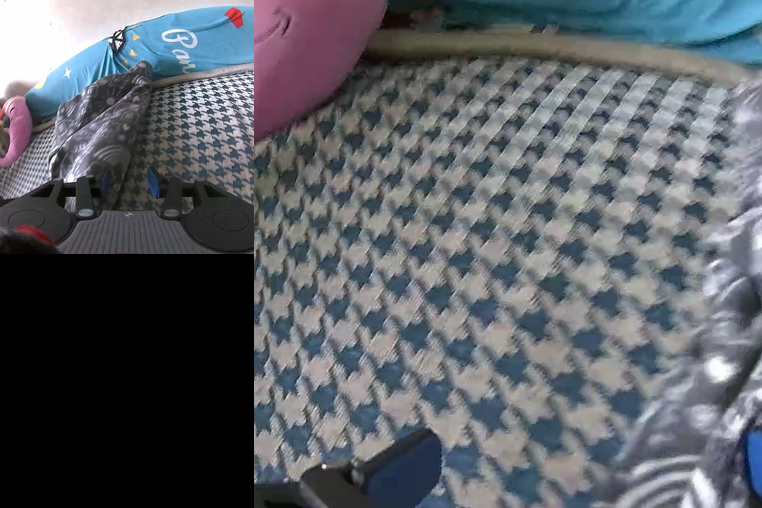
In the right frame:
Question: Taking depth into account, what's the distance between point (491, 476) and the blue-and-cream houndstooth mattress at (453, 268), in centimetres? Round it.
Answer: They're about 10 cm apart.

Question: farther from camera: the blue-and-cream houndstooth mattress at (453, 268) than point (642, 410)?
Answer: yes

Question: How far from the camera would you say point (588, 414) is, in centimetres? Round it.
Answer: The depth is 18 cm.

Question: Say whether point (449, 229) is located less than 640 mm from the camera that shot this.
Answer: yes

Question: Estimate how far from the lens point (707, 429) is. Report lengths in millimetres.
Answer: Looks like 152 mm.

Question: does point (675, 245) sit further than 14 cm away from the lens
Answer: yes

